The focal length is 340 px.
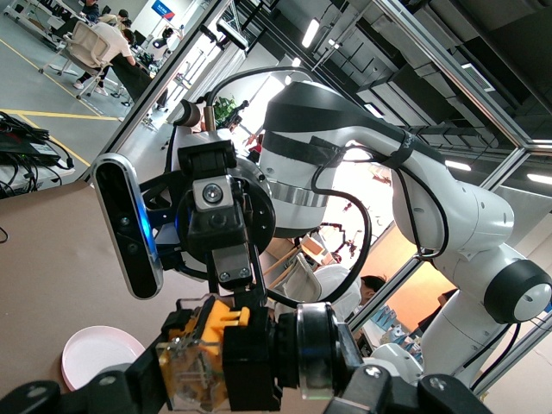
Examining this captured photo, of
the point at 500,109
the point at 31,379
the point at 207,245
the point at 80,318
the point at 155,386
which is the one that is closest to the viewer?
the point at 155,386

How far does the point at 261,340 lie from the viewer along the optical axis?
121 mm

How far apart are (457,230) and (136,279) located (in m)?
0.381

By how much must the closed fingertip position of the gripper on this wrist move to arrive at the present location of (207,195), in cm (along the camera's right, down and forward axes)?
(-3.0, -7.1, 2.3)

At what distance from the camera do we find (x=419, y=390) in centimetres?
10.3

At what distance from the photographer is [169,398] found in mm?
124

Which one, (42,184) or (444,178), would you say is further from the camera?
(42,184)

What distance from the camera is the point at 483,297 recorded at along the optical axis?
1.558 feet

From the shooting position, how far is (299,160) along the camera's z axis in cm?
35.1

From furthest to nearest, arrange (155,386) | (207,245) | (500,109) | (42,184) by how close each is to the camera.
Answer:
(500,109) > (42,184) > (207,245) > (155,386)

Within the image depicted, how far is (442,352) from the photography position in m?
0.581

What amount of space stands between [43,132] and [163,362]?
1374mm

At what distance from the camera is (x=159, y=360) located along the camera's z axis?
4.89 inches

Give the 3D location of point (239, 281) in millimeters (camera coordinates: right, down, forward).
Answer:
(-22, 39, 183)

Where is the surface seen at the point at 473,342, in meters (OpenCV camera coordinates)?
(0.318, 0.215, 0.539)

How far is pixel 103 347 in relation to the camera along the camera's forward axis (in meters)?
0.700

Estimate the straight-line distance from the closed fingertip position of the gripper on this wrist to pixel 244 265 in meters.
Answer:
0.038

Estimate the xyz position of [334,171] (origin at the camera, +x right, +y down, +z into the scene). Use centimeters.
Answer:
(6.0, -4.3, 36.4)

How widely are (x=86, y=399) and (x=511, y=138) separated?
152.3 centimetres

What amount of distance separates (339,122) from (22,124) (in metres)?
1.216

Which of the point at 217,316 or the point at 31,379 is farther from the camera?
the point at 31,379

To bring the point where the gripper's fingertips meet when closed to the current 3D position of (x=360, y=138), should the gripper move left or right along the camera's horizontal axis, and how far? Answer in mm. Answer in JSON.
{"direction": "right", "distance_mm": 99}

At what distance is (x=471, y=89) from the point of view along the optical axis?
118.6 centimetres

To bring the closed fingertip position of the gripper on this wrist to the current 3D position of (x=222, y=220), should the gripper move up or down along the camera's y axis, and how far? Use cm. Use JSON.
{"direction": "up", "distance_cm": 5.7}

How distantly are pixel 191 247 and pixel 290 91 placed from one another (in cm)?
22.7

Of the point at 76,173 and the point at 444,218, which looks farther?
the point at 76,173

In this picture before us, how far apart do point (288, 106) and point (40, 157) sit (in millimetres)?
1083
